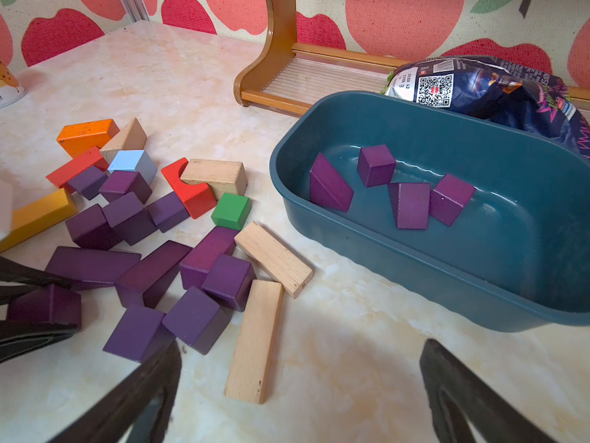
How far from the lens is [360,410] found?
167 mm

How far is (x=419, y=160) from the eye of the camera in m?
0.276

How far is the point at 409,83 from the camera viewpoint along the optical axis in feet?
0.851

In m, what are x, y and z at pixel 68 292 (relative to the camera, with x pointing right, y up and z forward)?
(-0.177, -0.052, 0.198)

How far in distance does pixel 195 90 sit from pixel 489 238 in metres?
0.456

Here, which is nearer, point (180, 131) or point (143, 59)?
point (180, 131)

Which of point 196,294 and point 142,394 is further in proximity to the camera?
point 196,294

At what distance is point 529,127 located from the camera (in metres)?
0.235

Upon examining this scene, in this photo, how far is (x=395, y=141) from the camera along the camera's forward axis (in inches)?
10.94

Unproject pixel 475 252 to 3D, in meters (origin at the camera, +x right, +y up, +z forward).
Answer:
(0.164, -0.026, 0.223)

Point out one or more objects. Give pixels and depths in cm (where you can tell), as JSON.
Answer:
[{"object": "snack bag", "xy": [497, 92], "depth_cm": 23.2}, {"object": "storage bin", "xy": [421, 265]}]

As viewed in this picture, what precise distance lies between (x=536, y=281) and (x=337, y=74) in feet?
1.263

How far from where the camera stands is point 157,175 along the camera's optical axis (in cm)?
30.3

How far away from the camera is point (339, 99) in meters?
0.267

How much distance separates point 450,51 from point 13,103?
2.418 feet

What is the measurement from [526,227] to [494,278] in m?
0.068

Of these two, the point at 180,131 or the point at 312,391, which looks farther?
the point at 180,131

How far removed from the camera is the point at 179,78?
0.441m
